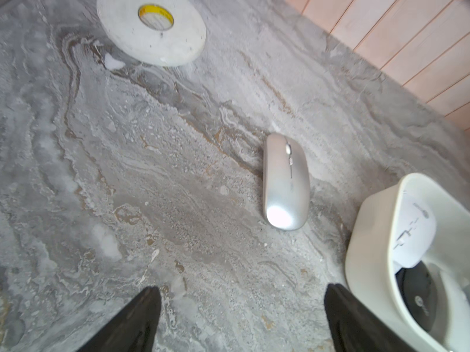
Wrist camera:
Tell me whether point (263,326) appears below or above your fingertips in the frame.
below

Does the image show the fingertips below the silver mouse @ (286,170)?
yes

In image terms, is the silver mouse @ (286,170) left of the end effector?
no

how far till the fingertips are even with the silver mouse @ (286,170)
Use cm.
13.7

